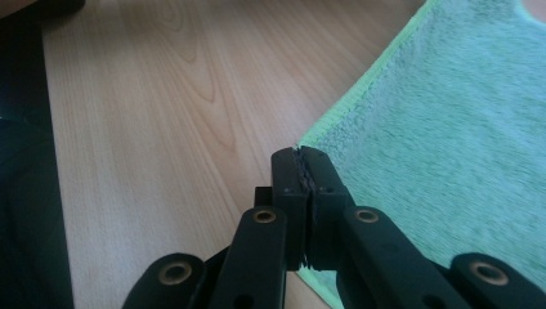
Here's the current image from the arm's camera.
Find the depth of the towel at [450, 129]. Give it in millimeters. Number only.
176

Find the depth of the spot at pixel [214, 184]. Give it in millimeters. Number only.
160

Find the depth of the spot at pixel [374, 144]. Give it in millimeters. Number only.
174

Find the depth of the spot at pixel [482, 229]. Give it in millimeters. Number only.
138

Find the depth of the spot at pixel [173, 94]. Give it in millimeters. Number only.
190

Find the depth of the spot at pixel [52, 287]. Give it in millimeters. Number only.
139

